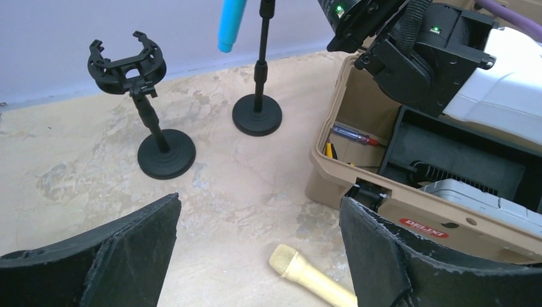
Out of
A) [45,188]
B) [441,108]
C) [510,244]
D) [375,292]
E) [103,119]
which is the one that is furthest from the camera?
[103,119]

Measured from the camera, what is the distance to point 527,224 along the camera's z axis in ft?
1.21

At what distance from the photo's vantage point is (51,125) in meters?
0.56

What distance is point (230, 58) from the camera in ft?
2.27

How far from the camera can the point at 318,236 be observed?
1.624 feet

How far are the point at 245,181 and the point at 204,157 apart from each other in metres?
0.10

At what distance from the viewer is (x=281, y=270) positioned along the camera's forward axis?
427 mm

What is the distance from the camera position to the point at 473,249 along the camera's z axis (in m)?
0.43

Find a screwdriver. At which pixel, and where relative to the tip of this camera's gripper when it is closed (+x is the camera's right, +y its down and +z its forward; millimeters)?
(351,132), offset (172, -74, 446)

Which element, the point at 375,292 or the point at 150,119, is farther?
the point at 150,119

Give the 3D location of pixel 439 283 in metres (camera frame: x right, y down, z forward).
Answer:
(0.036, 0.028, 0.060)

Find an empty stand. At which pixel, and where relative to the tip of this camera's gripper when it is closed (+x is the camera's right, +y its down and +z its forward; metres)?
[165, 151], offset (-0.203, -0.032, 0.377)

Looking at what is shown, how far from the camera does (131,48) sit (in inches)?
23.10

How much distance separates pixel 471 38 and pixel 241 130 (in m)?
0.44

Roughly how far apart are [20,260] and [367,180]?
1.156 feet

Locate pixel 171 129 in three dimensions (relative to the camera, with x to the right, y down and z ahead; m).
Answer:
(-0.213, -0.054, 0.562)

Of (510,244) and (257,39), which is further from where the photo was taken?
(257,39)

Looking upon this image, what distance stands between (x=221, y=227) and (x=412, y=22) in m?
0.42

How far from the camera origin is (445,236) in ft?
1.42
